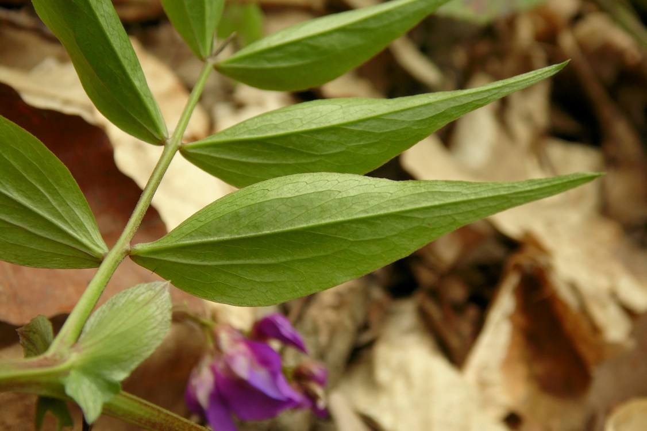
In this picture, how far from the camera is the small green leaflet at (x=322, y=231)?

About 10.5 cm

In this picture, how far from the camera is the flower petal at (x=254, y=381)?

About 13.7 cm

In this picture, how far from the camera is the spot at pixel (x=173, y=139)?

About 12.2 cm

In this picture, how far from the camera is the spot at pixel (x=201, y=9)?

About 13.2 cm

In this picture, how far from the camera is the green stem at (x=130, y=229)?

About 10.9 cm

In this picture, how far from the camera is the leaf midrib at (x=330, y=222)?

About 10.4 cm

